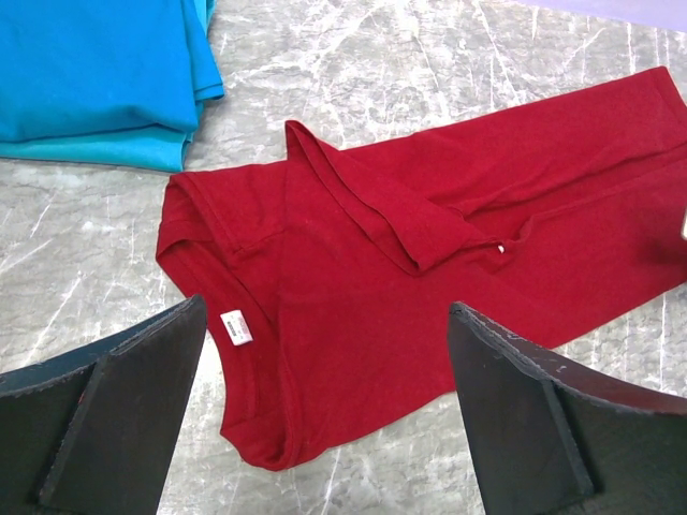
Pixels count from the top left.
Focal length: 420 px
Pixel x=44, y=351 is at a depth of 29.7 centimetres.
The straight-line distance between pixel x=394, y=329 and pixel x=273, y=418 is 12.0 centimetres.
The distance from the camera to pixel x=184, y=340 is 12.8 centimetres.
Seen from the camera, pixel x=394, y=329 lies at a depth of 35.2 centimetres.
